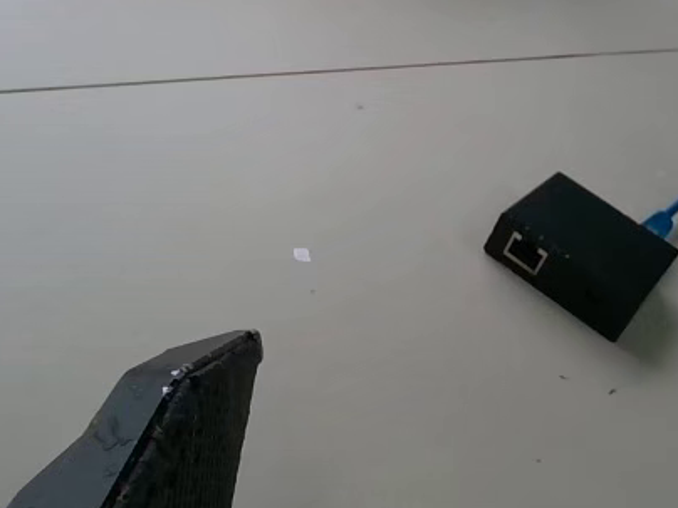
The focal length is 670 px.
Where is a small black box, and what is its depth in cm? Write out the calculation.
Location: (586, 255)
Endpoints: (515, 203), (645, 296)
Apparent size = sqrt((645 - 515)^2 + (296 - 203)^2) = 160 px
Real size ≈ 5.6 cm
Depth = focal length * real size / apparent size = 670 * 5.6 / 160 = 23.4 cm
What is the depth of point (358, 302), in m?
0.213
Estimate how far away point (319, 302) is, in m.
0.208
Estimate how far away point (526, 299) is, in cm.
23.9
